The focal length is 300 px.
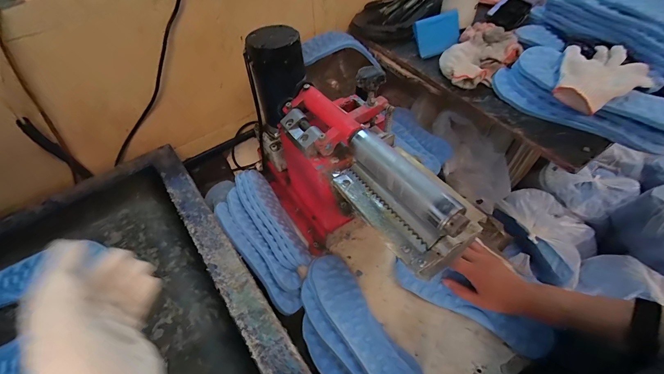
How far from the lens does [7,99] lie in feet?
1.405

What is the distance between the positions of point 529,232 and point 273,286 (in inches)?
27.63

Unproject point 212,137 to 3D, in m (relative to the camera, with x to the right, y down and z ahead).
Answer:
(-0.277, -0.114, 0.700)

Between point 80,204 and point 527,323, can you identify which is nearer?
point 527,323

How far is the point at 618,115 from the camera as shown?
0.444 metres

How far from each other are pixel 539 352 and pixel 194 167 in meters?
0.761

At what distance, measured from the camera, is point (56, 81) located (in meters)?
0.451

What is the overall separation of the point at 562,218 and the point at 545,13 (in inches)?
28.49

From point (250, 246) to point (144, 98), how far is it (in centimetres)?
33.3

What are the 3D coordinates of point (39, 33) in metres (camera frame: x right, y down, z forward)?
(-0.397, -0.208, 0.410)

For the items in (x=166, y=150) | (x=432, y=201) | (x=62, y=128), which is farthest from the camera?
(x=166, y=150)

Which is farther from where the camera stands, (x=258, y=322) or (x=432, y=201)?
(x=258, y=322)

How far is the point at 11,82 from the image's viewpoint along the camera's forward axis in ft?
1.376

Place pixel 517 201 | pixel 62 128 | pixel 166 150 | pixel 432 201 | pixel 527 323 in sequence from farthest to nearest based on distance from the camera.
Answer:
pixel 517 201 > pixel 166 150 > pixel 62 128 > pixel 527 323 > pixel 432 201

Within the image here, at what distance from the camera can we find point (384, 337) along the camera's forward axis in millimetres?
443

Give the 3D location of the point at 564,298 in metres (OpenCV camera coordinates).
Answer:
(0.315, 0.151, 0.409)

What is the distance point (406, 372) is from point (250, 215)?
349mm

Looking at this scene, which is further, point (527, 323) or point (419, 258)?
point (527, 323)

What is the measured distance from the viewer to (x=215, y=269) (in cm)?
43.1

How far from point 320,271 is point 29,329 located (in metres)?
0.344

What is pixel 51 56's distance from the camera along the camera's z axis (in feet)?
1.410

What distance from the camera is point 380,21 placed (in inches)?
26.29

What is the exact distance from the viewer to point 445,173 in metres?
0.662
